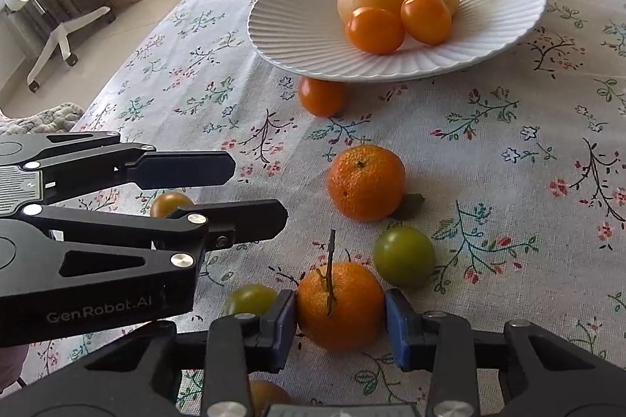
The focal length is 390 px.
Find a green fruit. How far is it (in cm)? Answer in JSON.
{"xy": [405, 256], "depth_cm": 15.7}
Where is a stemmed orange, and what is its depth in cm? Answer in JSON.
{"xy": [340, 306], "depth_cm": 13.1}
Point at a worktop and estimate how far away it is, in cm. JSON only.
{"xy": [601, 180], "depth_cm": 16.3}
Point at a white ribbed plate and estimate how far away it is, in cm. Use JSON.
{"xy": [498, 31], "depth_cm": 19.5}
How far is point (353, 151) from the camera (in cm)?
18.4
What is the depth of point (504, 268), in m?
0.157
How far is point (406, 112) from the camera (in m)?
0.222
